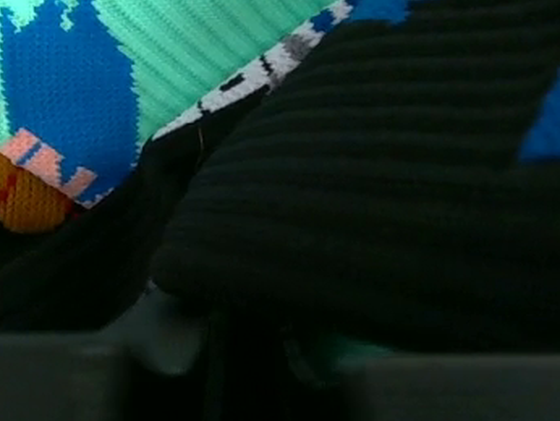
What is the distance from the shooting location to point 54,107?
0.118m

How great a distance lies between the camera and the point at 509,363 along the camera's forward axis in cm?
3.5

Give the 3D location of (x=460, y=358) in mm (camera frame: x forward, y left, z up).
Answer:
(35, -10, -8)

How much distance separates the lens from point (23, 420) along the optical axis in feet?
0.107

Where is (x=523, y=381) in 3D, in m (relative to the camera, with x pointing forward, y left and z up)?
(0.034, -0.013, -0.009)

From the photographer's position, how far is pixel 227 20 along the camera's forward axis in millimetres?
120

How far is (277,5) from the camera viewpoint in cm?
12.2

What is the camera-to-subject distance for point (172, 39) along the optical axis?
11.9 centimetres

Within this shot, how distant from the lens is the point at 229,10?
11.9 centimetres

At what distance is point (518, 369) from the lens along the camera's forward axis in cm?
3.5

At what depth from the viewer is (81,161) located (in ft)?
0.405

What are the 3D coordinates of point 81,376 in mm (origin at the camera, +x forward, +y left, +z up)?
(36, 11, -9)
